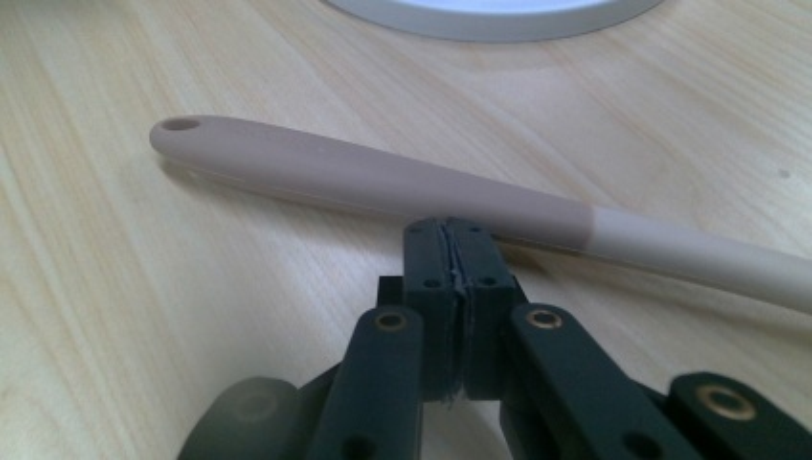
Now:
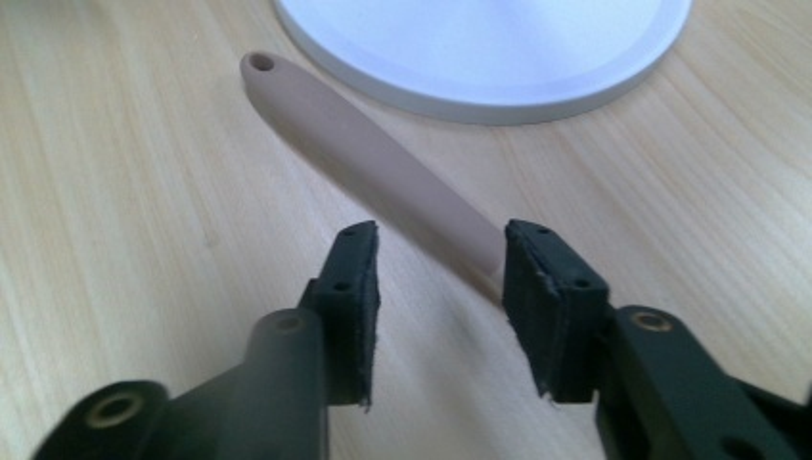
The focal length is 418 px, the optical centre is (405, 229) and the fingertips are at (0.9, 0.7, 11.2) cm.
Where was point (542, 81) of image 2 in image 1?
out of view
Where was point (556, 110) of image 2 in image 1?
[601, 15]
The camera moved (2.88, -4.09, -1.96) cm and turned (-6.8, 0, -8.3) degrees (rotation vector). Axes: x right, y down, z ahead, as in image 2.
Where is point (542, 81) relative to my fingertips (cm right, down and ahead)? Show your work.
Match in image 1: out of view, so can't triangulate
Depth ≈ 16.9 cm
Right of the camera = (x - centre x) * depth / focal length = (542 - 405) * 16.9 / 418 = 5.5 cm
Down from the camera = (y - centre y) * depth / focal length = (81 - 229) * 16.9 / 418 = -6.0 cm
From the fingertips = (right, down, depth) - fingertips = (5.5, -6.0, 16.9) - (0.9, 0.7, 11.2) = (4.6, -6.7, 5.7) cm
Between the fingers? no
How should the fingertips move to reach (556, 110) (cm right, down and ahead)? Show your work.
Match in image 1: (601, 15)
Lens distortion: small
Corrected for the turn = (601, 15) rotated by (6.8, 0, 8.3) degrees = (649, -18)
Disparity in y = -18 - 110 = -128 px
Pixels from centre = -18 - 229 = -247 px
Depth = (focal length * move down - pixels from centre * move ahead) / disparity = (418 * (-4.09) - (-247) * (-1.96)) / (-128) = (-1709.62 - 484.12) / (-128) = -2193.74 / (-128) = 17.1 cm
Right of the camera = (x - centre x) * depth / focal length = (556 - 405) * 17.1 / 418 = 6.2 cm
Down from the camera = (y - centre y) * depth / focal length = (110 - 229) * 17.1 / 418 = -4.9 cm
From the fingertips = (right, down, depth) - fingertips = (6.2, -4.9, 17.1) - (0.9, 0.7, 11.2) = (5.3, -5.6, 5.9) cm
Between the fingers? no
